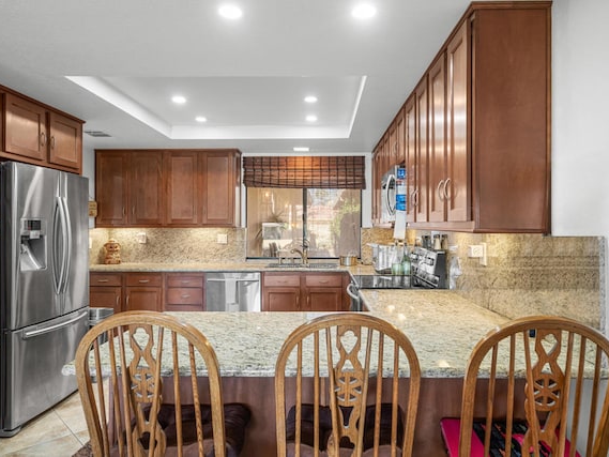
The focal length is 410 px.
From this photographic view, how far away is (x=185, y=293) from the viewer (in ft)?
15.0

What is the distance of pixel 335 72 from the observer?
93.3 inches

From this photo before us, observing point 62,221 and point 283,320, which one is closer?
point 283,320

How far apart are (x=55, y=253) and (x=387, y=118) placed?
2.74 metres

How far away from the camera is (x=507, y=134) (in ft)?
5.44

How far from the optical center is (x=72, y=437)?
2712 mm

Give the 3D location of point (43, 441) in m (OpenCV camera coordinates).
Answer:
(-1.65, 1.35, 2.66)

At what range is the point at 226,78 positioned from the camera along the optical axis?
289 centimetres

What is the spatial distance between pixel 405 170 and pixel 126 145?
313cm

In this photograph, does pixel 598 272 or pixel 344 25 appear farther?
pixel 344 25

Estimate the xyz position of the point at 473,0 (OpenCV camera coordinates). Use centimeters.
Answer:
(68, -91, 163)

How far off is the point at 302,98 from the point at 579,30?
7.07ft

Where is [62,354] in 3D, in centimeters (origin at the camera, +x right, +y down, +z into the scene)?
(-180, 94, 313)

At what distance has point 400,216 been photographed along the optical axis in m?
3.09

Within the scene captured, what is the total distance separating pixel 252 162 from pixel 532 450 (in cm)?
441

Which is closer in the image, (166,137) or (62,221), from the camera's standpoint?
(62,221)

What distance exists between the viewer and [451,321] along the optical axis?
79.5 inches

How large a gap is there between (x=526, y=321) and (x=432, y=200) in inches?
50.9

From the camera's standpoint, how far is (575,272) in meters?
1.53

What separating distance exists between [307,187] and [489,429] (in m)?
4.25

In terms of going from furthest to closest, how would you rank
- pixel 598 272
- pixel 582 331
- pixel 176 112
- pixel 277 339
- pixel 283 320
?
pixel 176 112, pixel 283 320, pixel 277 339, pixel 598 272, pixel 582 331

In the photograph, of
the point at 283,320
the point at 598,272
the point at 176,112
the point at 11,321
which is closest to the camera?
the point at 598,272

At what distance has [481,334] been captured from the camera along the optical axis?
1788 mm
